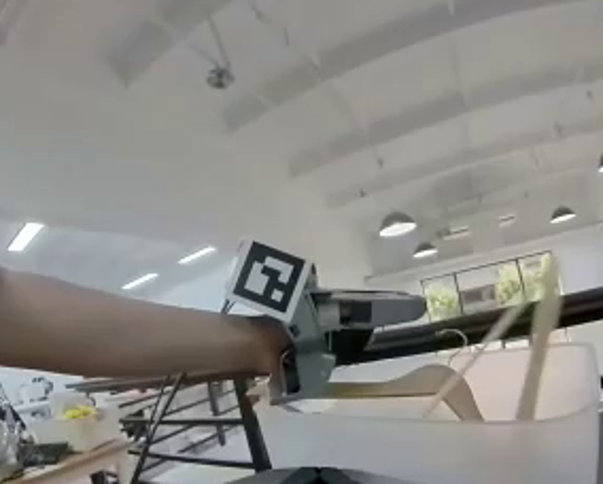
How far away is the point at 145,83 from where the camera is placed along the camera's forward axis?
302.0 centimetres

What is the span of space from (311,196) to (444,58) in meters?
3.246

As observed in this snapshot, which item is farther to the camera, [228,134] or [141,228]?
[228,134]

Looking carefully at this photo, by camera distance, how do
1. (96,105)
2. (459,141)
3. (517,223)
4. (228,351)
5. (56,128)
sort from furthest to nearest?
(517,223) → (459,141) → (96,105) → (56,128) → (228,351)

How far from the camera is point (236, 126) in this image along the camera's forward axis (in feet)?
13.159

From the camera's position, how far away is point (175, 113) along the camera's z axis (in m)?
3.526

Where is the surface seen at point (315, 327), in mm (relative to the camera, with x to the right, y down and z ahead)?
(12, 77, 283)

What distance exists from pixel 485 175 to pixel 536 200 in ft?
4.523

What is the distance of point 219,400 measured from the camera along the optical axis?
309.6 cm

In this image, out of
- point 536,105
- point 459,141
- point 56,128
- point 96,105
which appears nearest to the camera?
point 56,128

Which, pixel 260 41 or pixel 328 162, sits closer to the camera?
pixel 260 41

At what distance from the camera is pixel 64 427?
103.0cm

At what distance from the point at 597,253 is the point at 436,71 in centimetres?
526.2

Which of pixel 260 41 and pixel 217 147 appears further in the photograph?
pixel 217 147

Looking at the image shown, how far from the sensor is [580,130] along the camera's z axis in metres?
4.243

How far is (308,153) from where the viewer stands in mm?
5045

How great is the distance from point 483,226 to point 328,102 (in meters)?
4.322

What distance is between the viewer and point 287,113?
410.6 cm

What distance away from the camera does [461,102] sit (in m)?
4.096

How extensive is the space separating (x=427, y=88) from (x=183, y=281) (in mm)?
5672

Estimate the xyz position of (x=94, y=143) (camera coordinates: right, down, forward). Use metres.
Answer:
(-1.738, -0.887, 2.534)

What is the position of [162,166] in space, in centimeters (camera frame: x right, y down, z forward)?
(-138.6, -78.4, 317.6)

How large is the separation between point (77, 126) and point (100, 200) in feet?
2.202
